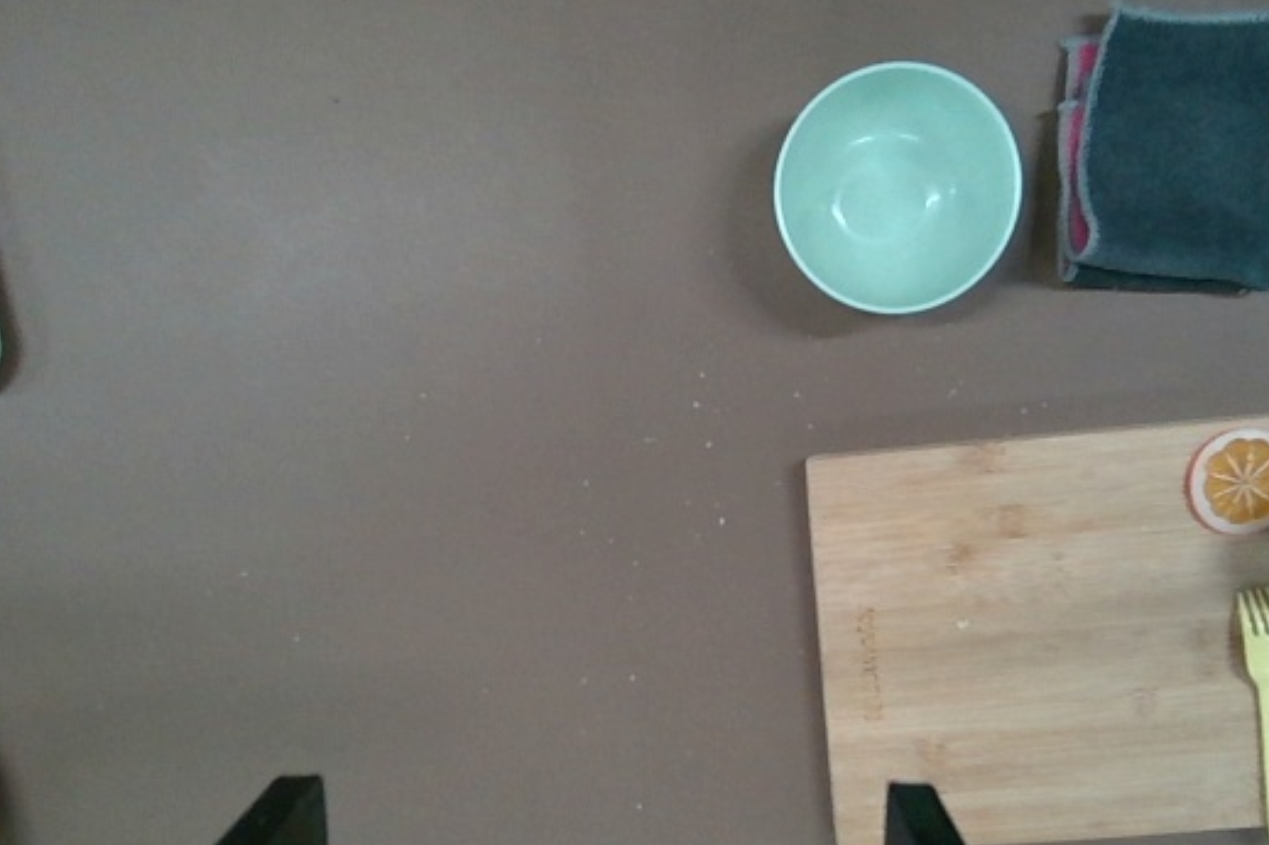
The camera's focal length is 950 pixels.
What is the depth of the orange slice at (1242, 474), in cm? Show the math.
Actual size ≈ 5.6 cm
Endpoints: (1242, 429), (1242, 532)
Size in the image = 532 - 429 = 103 px
Distance = focal length * actual size / size in the image = 950 * 5.6 / 103 = 51.7 cm
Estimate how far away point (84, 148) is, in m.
0.536
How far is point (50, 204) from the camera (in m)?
0.542
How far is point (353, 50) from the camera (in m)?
0.519
